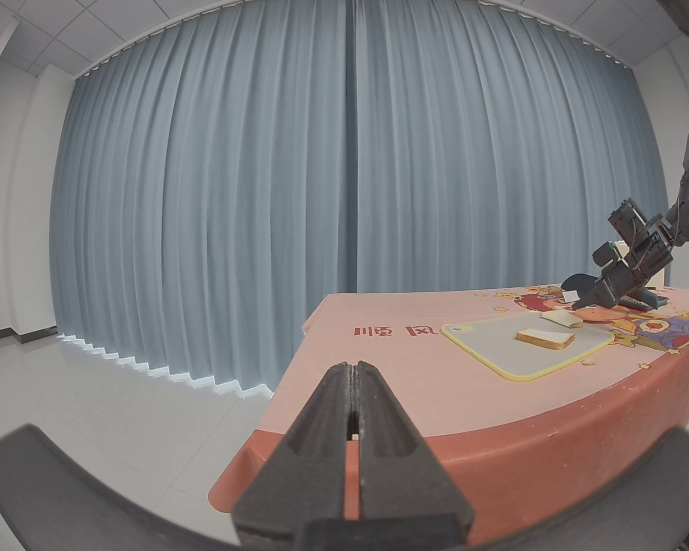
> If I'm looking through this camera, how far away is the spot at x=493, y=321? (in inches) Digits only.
16.1
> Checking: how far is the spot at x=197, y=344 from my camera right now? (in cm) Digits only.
134.6
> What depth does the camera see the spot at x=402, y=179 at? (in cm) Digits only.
114.0
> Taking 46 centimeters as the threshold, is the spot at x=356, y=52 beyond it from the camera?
yes
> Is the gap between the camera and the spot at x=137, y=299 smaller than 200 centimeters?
yes
